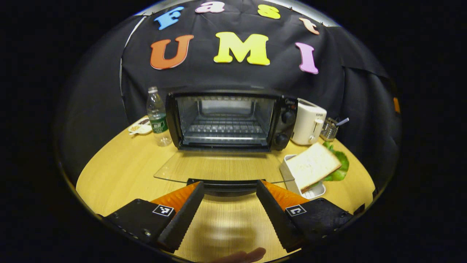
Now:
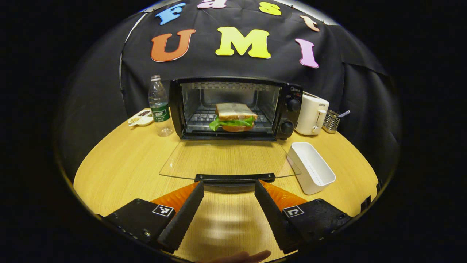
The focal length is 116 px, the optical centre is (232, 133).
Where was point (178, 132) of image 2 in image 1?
[176, 143]
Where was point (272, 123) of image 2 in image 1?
[267, 134]
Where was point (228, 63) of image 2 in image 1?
[227, 71]
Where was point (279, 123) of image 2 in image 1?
[274, 135]
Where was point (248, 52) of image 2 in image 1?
[246, 59]
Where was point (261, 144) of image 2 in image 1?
[255, 155]
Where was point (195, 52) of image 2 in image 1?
[193, 59]
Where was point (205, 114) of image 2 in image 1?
[203, 125]
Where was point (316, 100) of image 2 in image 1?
[313, 110]
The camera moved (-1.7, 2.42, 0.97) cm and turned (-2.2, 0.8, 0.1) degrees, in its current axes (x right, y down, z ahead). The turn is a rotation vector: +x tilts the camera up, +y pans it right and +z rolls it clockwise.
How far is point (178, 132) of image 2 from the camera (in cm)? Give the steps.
Match in image 1: (176, 143)
Lens distortion: small
With the camera's turn undone = (176, 143) rotated by (2.2, -0.8, -0.1) degrees = (174, 139)
Disparity in y = 139 - 132 = 7 px, too small to triangulate
Depth by eye ~ 28.9 cm
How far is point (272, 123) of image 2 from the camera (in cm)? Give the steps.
Match in image 1: (267, 134)
Lens distortion: small
With the camera's turn undone = (267, 134) rotated by (2.2, -0.8, -0.1) degrees = (265, 129)
Disparity in x = 265 - 272 = -7 px, too small to triangulate
Depth by eye ~ 29.4 cm
